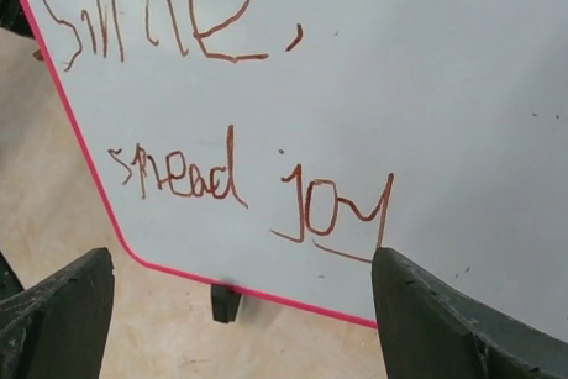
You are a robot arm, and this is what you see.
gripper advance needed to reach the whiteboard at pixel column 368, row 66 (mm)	123
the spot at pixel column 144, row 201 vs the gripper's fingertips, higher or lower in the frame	higher
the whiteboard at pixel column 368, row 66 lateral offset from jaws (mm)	56 to the right
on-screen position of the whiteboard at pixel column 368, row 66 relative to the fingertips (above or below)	above
